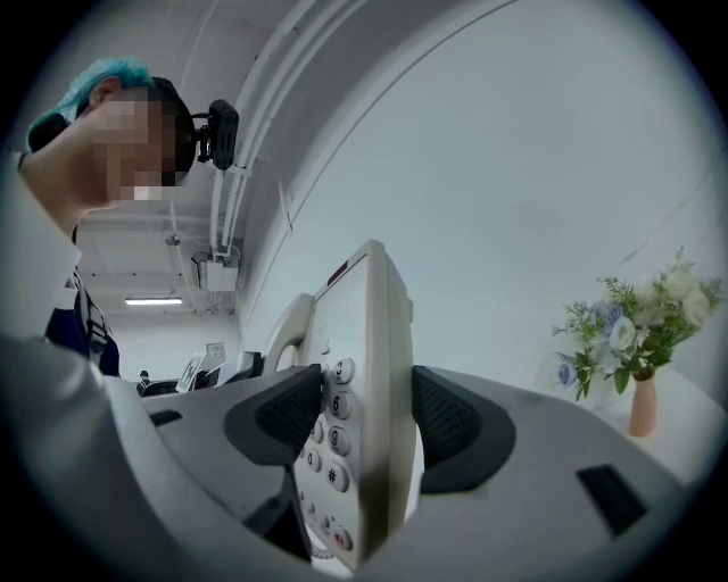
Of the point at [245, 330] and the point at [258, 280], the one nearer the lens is the point at [258, 280].
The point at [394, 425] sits 0.068 meters from the camera.
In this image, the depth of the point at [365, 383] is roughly 0.073 meters.
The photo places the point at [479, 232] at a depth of 0.387 meters.
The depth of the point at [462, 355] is 0.418 meters.
